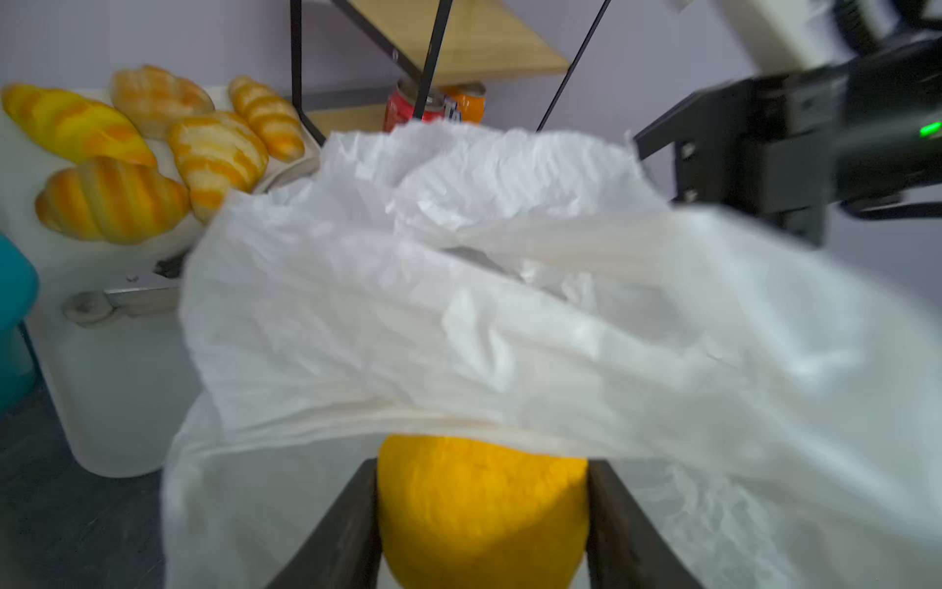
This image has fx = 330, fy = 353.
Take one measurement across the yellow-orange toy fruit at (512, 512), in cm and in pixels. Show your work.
Actual span: about 4.8 cm
Edge pixels: (378, 512), (588, 512)
Span in the image = 588 - 378 = 210 px
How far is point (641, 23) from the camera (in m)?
0.479
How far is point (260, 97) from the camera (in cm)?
39.6
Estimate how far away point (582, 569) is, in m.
0.087
